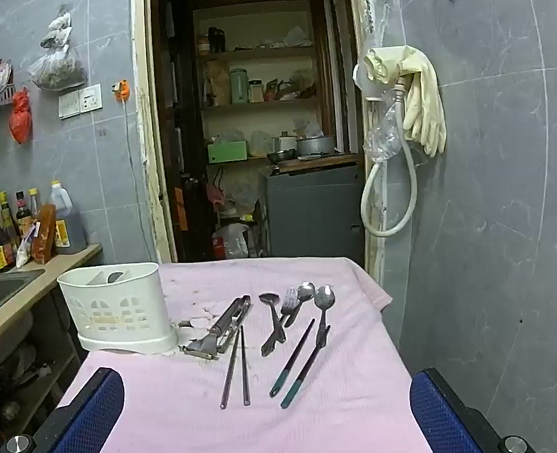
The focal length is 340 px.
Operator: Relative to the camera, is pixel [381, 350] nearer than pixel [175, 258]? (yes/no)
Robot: Yes
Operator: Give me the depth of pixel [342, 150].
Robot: Approximately 2.106 m
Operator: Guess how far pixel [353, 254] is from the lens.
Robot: Approximately 1.503 m
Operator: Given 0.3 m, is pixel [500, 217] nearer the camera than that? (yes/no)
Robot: No
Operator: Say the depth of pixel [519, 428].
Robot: Approximately 0.440 m
